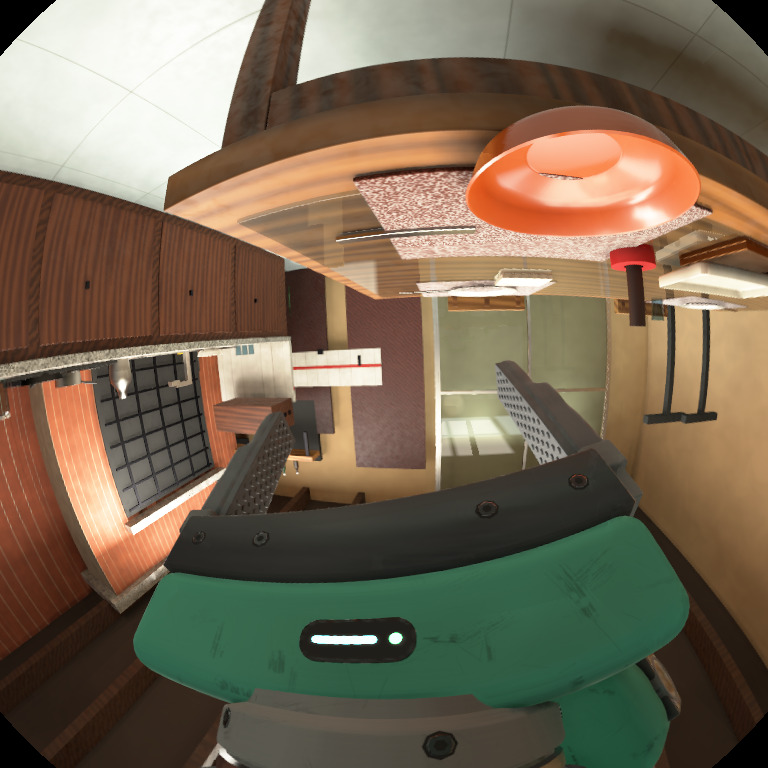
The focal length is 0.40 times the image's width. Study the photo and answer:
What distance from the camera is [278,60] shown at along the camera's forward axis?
235 mm

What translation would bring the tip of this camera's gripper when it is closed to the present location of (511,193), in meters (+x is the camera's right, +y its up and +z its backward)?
(0.134, 0.214, -0.109)

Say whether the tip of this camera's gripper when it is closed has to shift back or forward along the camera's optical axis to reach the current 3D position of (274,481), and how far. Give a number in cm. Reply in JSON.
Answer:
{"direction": "back", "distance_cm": 2.4}

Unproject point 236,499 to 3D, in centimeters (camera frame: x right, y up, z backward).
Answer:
(-5.4, -4.2, -9.7)

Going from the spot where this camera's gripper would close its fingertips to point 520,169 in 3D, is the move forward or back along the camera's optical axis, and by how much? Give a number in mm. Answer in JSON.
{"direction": "forward", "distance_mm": 70}

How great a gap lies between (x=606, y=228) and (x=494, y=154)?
0.685ft

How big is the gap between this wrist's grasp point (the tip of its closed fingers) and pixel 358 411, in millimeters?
3617

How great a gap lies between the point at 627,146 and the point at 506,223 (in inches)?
6.40

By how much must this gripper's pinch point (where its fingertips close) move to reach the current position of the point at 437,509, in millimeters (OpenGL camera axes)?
(9, -15, 94)

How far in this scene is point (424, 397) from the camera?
3.552 meters

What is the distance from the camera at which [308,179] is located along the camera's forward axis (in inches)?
10.30

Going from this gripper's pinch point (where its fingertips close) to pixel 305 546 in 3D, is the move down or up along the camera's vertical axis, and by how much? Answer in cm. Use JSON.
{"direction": "down", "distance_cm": 2.4}

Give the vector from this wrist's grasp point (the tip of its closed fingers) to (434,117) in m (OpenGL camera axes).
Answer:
(0.040, 0.235, -0.033)

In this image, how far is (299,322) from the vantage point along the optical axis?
370.9cm

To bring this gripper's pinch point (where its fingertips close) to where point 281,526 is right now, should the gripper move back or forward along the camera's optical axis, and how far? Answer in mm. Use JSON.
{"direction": "back", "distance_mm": 89}

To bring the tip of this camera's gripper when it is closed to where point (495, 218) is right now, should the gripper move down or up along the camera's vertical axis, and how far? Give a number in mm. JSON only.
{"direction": "up", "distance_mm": 186}

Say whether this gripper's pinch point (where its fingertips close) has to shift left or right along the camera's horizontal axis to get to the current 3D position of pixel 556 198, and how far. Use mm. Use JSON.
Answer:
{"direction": "right", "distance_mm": 192}

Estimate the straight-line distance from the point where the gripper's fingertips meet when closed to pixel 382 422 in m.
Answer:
3.579

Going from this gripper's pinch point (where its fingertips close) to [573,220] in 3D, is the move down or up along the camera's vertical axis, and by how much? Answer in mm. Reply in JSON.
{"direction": "up", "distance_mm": 202}

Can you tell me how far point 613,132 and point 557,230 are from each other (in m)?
0.212
